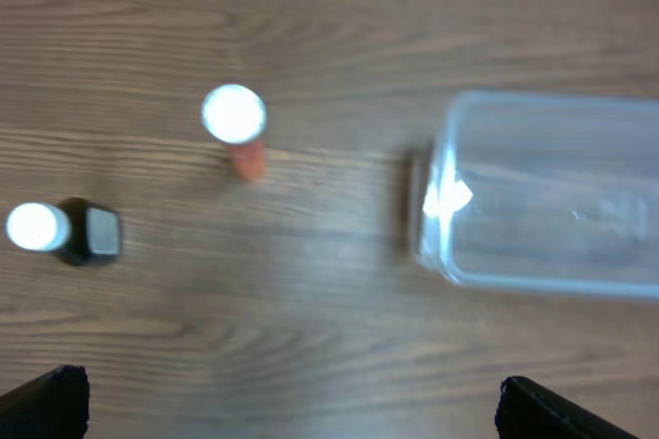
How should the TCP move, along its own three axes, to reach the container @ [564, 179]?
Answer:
9.7 inches to the right, 1.9 inches down, 11.8 inches forward
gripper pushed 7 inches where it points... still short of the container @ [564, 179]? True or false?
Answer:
true
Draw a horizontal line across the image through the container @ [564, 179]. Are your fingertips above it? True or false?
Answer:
false
